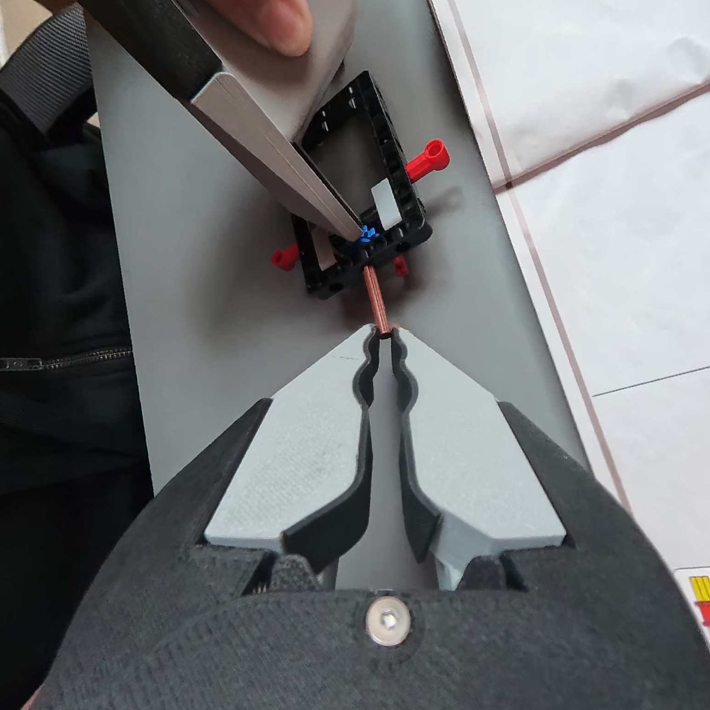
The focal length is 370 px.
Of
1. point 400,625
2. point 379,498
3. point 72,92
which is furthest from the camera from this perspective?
point 72,92

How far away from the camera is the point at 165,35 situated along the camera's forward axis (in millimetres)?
98

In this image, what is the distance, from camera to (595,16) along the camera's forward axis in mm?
121

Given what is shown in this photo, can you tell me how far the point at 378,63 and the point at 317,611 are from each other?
0.205 meters

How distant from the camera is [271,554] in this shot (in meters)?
0.063

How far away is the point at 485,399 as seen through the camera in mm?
93

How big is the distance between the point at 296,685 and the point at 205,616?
0.051 ft

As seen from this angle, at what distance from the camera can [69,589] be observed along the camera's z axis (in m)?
0.245

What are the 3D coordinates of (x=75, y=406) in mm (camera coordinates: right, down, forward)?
(-177, 35, 257)

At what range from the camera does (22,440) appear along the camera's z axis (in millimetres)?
237

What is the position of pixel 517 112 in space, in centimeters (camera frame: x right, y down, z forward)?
(5.9, -8.5, 12.9)

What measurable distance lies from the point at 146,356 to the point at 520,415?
0.801 feet

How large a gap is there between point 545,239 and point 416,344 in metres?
0.065

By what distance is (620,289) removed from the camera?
0.396 ft

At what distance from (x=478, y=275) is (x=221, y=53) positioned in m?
0.109

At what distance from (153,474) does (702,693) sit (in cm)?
28.0

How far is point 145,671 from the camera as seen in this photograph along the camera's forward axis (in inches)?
1.82

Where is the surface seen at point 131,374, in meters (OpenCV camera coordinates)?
(-0.150, 0.015, 0.270)

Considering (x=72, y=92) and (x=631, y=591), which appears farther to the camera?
(x=72, y=92)

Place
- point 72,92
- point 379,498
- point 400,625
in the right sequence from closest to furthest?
1. point 400,625
2. point 379,498
3. point 72,92

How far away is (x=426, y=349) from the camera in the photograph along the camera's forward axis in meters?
0.116

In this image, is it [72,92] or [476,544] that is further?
[72,92]
